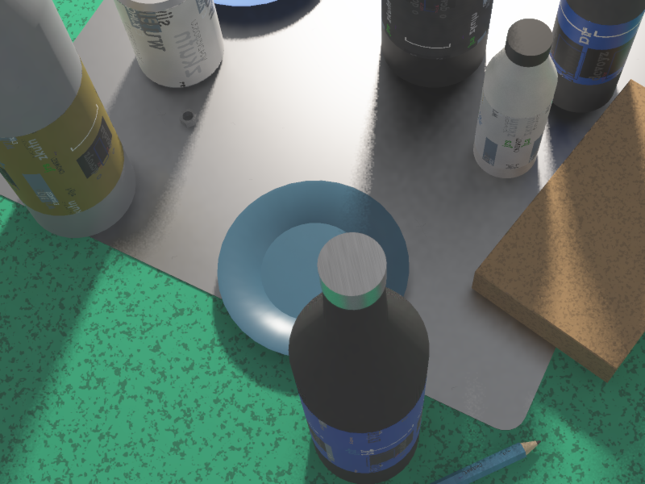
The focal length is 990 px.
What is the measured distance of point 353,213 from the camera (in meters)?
0.762

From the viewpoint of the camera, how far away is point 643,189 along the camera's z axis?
731 mm

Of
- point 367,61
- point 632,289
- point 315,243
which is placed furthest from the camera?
point 367,61

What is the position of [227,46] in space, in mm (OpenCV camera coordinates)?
(-81, -166, 846)

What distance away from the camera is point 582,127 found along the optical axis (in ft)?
2.603

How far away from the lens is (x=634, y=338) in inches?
26.98

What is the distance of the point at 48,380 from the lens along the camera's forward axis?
0.734 meters

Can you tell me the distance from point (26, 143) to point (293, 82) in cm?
25.6

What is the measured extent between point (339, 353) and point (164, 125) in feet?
1.270

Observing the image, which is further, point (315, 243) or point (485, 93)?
point (315, 243)

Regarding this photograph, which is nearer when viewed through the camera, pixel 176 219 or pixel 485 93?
pixel 485 93

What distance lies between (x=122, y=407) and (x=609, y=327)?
0.351 meters

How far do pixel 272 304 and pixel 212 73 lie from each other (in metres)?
0.217

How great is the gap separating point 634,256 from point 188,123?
1.189 ft

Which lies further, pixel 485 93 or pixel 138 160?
pixel 138 160

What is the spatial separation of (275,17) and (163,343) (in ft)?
0.993

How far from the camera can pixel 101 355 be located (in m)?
0.739

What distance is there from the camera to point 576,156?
0.746 m

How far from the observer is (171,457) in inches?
27.74

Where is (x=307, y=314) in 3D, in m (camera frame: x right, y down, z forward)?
(-0.008, 0.038, 0.522)

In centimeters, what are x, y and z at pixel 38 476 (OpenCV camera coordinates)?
(-20.1, 16.6, 70.5)

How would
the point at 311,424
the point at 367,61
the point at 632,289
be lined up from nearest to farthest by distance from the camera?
the point at 311,424 < the point at 632,289 < the point at 367,61

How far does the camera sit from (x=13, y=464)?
709 millimetres
